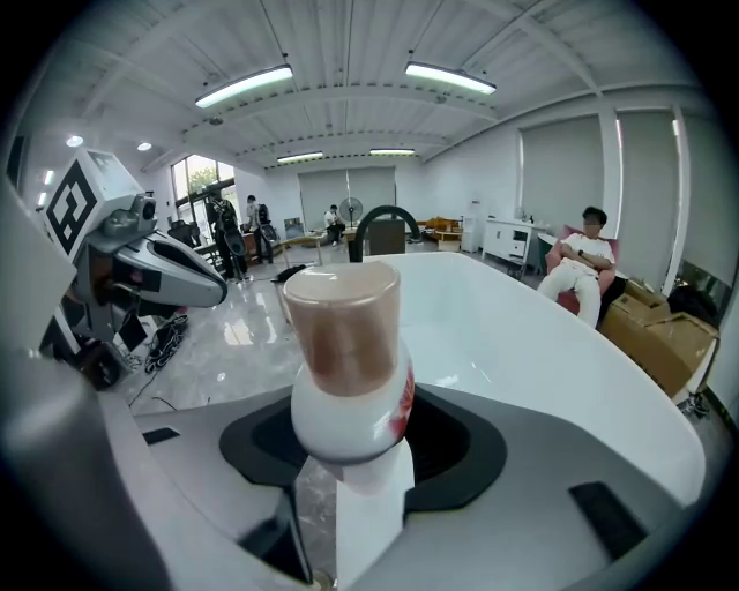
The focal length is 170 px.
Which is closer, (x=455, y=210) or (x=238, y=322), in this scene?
(x=238, y=322)

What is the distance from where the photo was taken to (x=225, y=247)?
7.771 ft

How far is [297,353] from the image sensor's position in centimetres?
117.8

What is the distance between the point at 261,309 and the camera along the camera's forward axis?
176.4cm

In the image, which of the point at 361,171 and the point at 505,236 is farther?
the point at 361,171

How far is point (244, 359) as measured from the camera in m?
1.11

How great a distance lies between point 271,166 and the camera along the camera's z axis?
172.86 inches

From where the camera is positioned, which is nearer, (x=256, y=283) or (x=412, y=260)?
(x=412, y=260)

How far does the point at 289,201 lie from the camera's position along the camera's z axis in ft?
16.33

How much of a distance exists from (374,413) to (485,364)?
3.106ft

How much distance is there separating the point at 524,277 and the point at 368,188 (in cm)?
495.4

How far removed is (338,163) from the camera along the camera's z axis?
4.63 metres

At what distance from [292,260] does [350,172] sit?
11.186ft

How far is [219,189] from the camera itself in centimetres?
453.3

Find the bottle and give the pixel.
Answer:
(346, 360)

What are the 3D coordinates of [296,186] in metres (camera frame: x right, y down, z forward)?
(-2.308, -3.557, 4.807)

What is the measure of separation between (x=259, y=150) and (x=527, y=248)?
5.88 m

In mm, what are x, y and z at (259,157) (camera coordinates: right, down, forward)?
(-2813, -3612, 3338)
